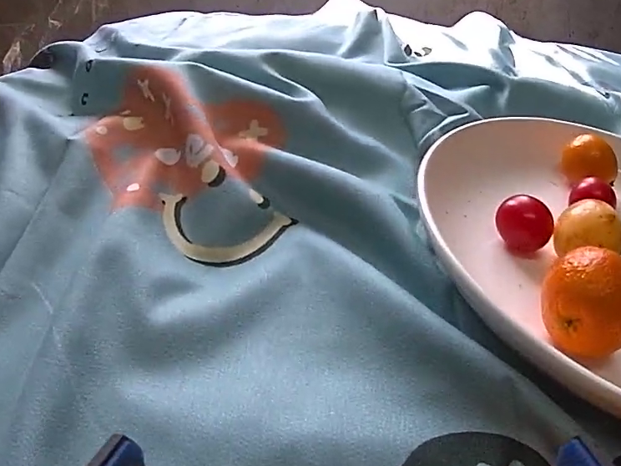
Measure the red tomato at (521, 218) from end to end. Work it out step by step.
True span ≈ 2.9 cm
Opposite edges: (507, 199), (542, 246)
Apparent span = √((542 − 507)² + (246 − 199)²) = 59 px
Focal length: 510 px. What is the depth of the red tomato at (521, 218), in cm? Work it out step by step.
Depth = focal length × true span / apparent span = 510 × 2.9 / 59 = 25.1 cm
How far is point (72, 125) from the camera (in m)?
0.271
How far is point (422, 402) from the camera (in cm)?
19.0
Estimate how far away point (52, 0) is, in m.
0.850
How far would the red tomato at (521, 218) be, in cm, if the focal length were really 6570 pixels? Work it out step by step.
Depth = focal length × true span / apparent span = 6570 × 2.9 / 59 = 322.9 cm
